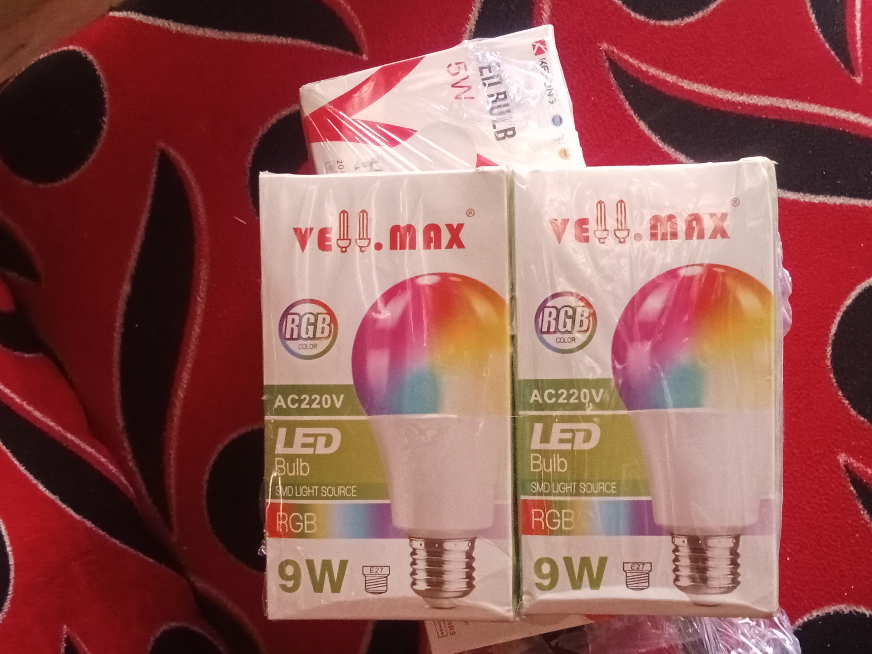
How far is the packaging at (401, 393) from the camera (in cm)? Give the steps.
Endpoints: (381, 174), (389, 620)
Real size ≈ 12.8 cm
Size in the image = √((389 - 381)² + (620 - 174)²) = 446 px
Focal length ≈ 910 px
Depth = focal length · real size / size in the image = 910 · 12.8 / 446 = 26.1 cm
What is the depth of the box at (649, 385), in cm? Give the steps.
Endpoints: (649, 166), (649, 613)
Real size ≈ 12.7 cm
Size in the image = 613 - 166 = 447 px
Depth = focal length · real size / size in the image = 910 · 12.7 / 447 = 25.9 cm
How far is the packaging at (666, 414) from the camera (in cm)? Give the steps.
Endpoints: (648, 167), (648, 613)
Real size ≈ 12.7 cm
Size in the image = 613 - 167 = 446 px
Depth = focal length · real size / size in the image = 910 · 12.7 / 446 = 25.9 cm
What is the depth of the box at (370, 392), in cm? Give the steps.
Endpoints: (384, 173), (390, 619)
Real size ≈ 12.9 cm
Size in the image = √((390 - 384)² + (619 - 173)²) = 446 px
Depth = focal length · real size / size in the image = 910 · 12.9 / 446 = 26.3 cm
